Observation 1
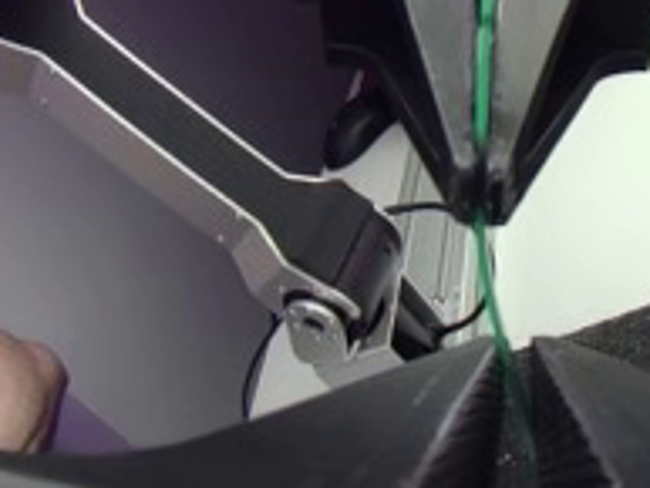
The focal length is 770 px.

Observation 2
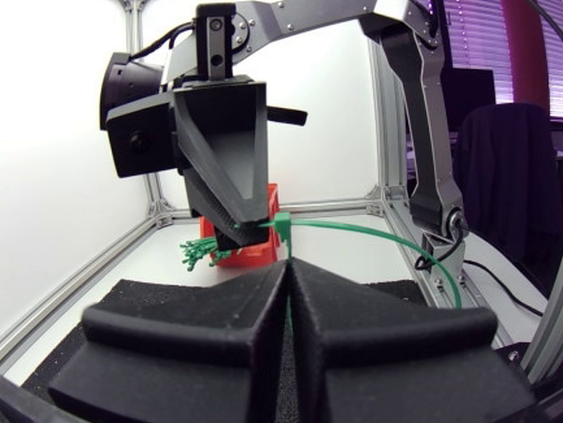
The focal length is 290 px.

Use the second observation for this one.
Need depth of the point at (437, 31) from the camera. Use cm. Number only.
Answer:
28.4
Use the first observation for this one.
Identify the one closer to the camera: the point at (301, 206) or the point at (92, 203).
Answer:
point at (301, 206)
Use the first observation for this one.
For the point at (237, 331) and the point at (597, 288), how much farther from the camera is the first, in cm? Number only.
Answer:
124.6
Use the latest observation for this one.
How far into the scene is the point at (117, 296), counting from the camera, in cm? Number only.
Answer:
50.7
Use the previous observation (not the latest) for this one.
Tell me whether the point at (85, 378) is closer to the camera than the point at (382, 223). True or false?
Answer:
False
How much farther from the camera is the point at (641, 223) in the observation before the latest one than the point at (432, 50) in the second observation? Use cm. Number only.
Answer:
22.0
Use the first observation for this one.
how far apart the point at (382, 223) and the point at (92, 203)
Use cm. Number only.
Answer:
115.4
